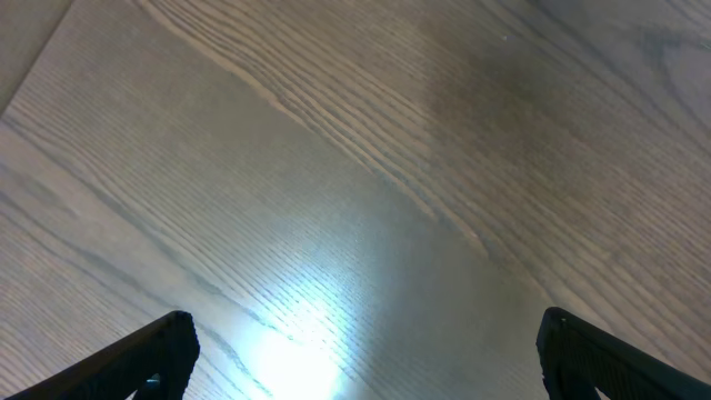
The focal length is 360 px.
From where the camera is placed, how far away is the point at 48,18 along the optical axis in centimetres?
39.7

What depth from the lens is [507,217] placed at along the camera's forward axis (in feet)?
1.153

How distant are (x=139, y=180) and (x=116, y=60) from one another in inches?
5.28

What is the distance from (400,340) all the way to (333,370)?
0.248ft

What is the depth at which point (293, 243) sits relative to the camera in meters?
0.371

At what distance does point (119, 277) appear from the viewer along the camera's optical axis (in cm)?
39.0

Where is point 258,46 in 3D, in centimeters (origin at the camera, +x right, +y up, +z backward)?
(-10.4, 16.2, -37.4)

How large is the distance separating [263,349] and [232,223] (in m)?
0.135

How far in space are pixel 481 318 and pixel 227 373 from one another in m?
0.270

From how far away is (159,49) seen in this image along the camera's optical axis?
0.385 meters

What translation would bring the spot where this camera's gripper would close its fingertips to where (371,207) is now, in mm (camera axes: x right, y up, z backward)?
(14, 28, -268)

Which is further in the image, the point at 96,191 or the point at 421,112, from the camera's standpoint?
the point at 96,191

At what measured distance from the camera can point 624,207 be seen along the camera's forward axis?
341 mm

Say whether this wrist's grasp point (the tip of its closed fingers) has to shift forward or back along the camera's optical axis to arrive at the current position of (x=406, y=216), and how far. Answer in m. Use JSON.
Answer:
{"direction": "forward", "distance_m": 0.265}

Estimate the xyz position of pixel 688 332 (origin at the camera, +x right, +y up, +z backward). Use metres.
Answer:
(0.310, -0.124, -0.336)

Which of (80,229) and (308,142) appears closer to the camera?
(308,142)

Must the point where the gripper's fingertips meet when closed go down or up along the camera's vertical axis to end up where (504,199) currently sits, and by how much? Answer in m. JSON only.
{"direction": "up", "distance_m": 0.035}

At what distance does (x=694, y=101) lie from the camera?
13.19 inches

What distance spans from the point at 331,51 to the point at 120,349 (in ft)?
1.139

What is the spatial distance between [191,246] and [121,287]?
3.69 inches

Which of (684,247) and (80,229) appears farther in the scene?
(80,229)

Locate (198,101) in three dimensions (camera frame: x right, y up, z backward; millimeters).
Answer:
(-170, 105, -381)

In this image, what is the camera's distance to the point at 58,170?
396 millimetres

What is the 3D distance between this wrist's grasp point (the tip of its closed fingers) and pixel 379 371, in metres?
0.304

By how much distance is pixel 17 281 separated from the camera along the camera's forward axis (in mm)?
401
